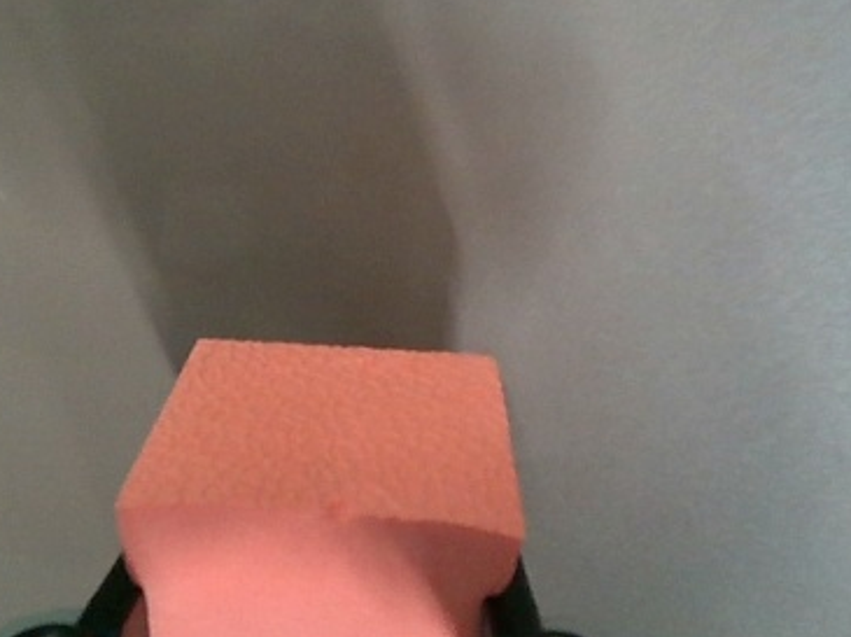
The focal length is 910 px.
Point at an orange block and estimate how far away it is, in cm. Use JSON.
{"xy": [320, 521], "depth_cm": 12.7}
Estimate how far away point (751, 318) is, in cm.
18.7
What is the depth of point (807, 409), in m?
0.19
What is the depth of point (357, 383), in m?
0.16
